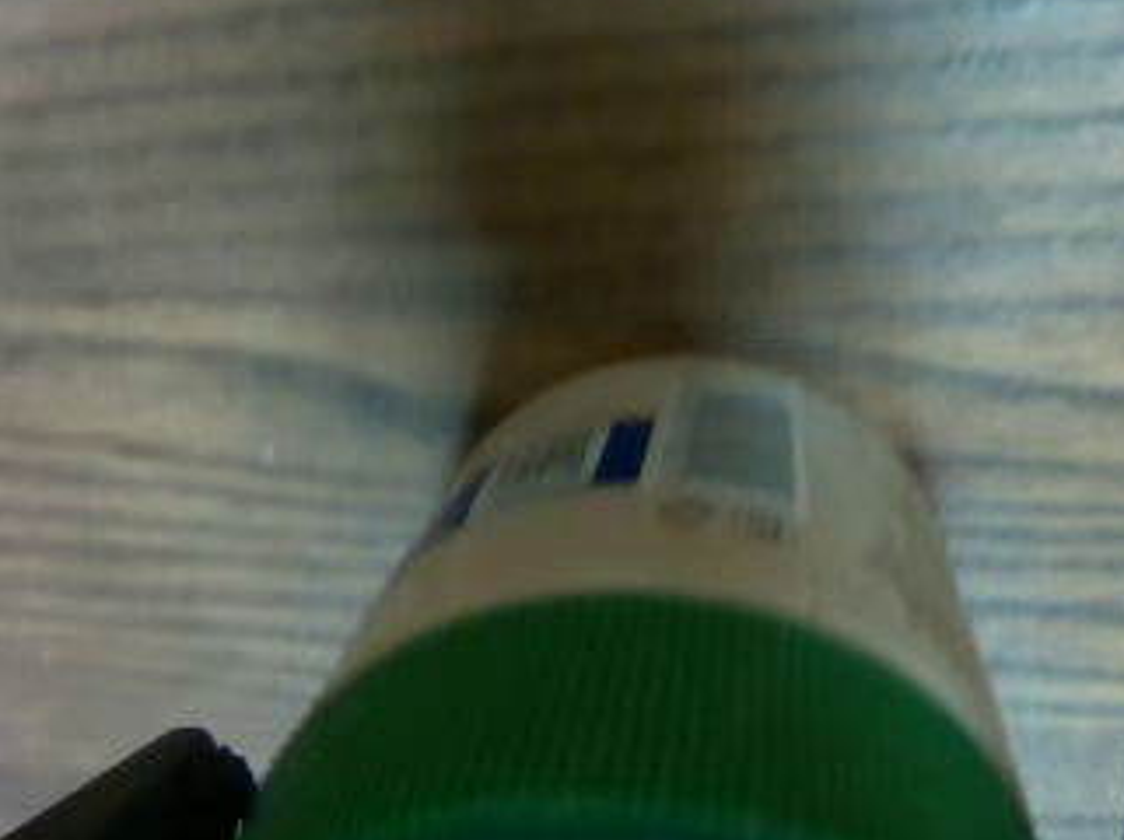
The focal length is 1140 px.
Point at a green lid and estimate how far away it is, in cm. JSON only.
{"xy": [625, 810], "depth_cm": 6.5}
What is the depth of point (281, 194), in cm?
13.8
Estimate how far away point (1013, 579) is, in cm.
15.1
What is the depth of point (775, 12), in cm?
12.9
